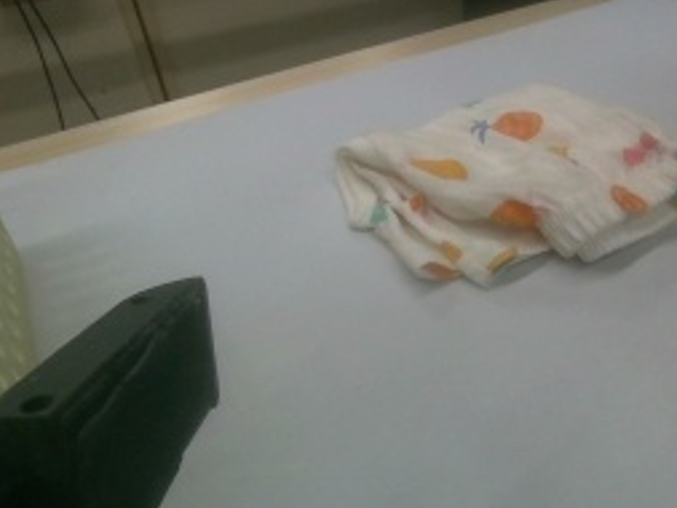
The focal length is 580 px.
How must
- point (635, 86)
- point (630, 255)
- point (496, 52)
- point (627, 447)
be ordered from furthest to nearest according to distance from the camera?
point (496, 52), point (635, 86), point (630, 255), point (627, 447)

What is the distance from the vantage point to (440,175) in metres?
0.27

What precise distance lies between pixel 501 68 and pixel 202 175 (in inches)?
9.42

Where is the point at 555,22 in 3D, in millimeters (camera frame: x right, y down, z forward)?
(196, -210, 508)

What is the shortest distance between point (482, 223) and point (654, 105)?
19.4cm

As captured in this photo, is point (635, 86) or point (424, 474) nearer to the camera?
point (424, 474)

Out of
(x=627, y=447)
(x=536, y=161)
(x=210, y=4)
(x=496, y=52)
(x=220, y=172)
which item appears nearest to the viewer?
(x=627, y=447)

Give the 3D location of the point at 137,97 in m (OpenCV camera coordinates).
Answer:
(-0.465, -0.368, 1.443)

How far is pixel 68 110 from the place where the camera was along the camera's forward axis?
1.35 m

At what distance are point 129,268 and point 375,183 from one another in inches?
4.84

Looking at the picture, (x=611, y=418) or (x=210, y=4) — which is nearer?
(x=611, y=418)

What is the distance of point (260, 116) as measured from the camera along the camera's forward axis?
0.40 meters

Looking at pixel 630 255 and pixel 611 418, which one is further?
pixel 630 255

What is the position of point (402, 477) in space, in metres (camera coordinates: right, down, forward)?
(0.020, 0.067, 0.172)

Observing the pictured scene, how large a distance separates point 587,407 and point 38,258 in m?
0.26

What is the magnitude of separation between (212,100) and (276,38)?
116.7cm

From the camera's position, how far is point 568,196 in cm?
23.4

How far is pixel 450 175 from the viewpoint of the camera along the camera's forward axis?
0.899ft

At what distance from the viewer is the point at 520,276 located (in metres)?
0.24

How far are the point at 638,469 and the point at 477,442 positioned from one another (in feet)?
0.16

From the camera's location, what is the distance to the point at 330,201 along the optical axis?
30.7 centimetres

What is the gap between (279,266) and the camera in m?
0.27

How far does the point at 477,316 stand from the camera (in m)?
0.22
